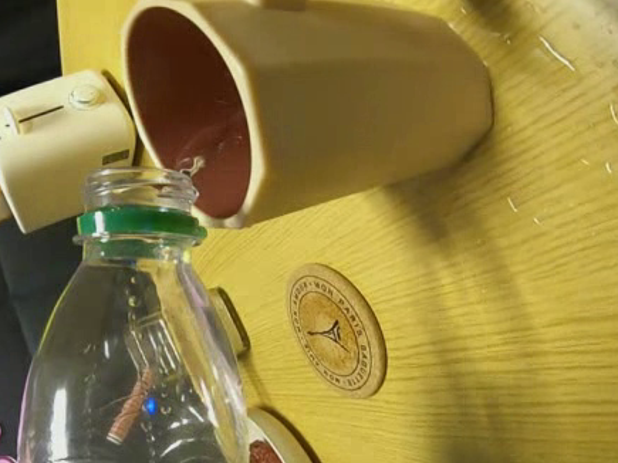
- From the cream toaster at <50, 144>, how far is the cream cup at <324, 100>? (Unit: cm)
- Around 38.1 cm.
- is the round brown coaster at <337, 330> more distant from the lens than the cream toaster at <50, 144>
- No.
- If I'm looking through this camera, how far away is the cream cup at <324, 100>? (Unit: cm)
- Around 11.6 cm.
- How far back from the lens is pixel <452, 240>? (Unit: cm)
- Around 21.2 cm.
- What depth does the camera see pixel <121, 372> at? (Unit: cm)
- Around 8.8 cm.
